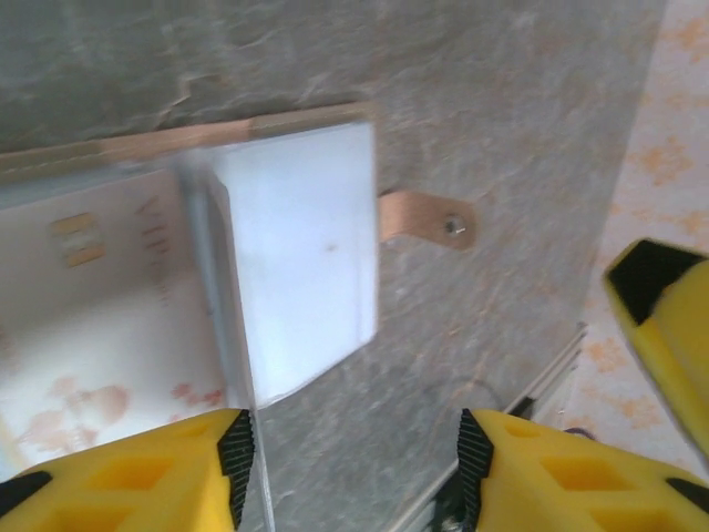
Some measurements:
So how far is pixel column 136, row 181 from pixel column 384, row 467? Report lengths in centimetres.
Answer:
About 23.7 centimetres.
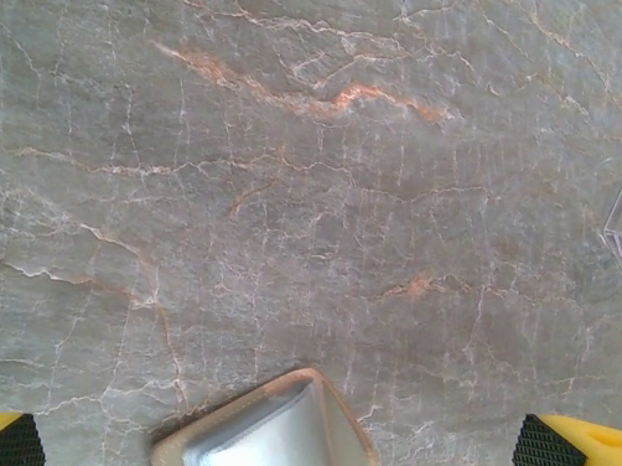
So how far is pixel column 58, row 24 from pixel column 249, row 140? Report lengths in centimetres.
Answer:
About 8.6 centimetres.
